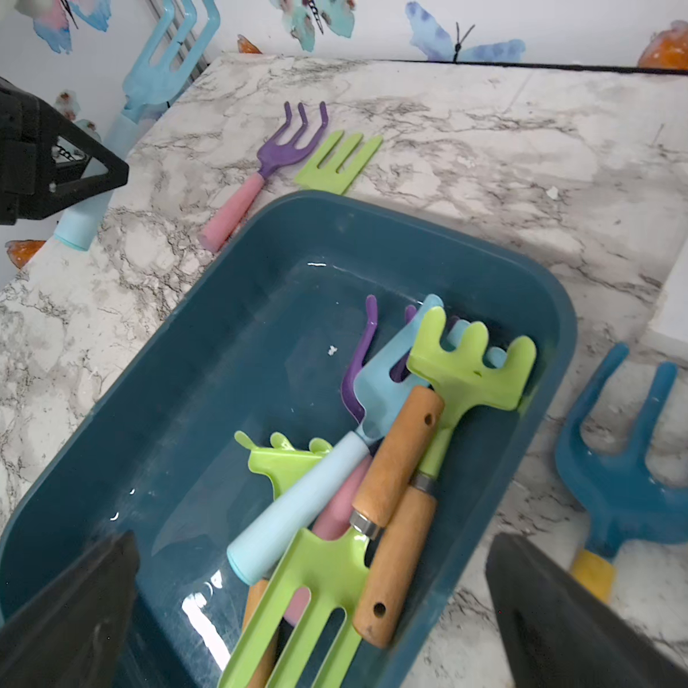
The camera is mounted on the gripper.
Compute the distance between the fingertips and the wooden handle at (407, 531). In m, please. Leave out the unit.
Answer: 0.143
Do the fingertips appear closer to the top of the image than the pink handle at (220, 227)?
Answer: no
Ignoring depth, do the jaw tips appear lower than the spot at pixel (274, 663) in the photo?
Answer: no
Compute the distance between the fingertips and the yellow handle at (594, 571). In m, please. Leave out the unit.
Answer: 0.185
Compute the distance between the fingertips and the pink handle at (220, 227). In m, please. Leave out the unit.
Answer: 0.373
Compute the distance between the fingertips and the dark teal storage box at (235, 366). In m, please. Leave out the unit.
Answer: 0.249
